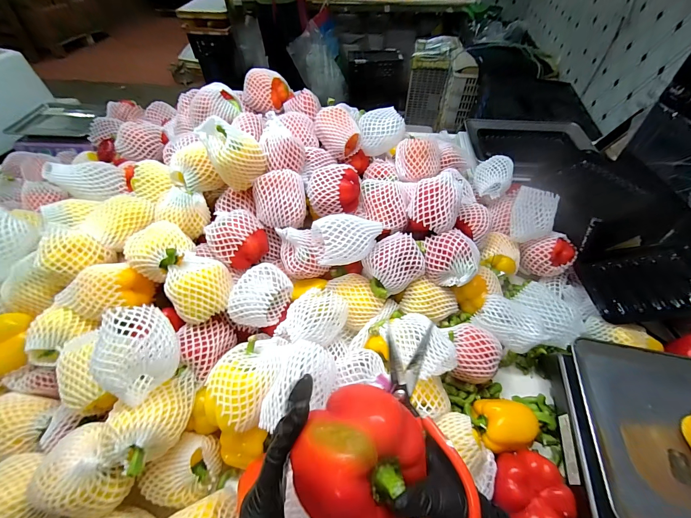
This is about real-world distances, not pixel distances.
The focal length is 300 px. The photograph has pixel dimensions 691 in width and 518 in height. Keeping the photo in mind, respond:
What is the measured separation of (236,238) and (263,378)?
24.9 centimetres

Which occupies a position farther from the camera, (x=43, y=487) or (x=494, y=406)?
(x=494, y=406)

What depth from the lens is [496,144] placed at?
83.4 cm

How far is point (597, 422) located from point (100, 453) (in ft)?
2.133

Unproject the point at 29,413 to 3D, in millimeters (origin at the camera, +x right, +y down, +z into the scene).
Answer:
(-474, 232, 447)

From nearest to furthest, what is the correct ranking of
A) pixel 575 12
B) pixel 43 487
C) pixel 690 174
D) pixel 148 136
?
pixel 43 487, pixel 690 174, pixel 148 136, pixel 575 12

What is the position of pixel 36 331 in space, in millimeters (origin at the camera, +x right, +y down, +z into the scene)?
(-463, 110, 447)

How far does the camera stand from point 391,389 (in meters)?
0.272

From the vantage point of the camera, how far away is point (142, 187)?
58.5 cm

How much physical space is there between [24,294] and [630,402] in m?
0.950

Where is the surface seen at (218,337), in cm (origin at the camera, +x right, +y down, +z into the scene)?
(-21.2, 13.1, 49.7)

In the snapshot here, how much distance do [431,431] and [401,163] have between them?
0.557 m

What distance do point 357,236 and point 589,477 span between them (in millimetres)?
446

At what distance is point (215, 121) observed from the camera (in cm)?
49.6

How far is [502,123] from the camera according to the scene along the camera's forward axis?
2.857ft

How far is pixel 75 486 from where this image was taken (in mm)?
346

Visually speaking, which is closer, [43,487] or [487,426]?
[43,487]

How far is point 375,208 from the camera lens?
1.926 feet

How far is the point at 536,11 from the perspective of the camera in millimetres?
1963

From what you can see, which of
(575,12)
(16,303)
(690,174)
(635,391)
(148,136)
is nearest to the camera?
(635,391)

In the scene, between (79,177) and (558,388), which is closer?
(558,388)

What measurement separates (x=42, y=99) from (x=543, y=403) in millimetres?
1773

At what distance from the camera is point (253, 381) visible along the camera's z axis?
0.414 metres
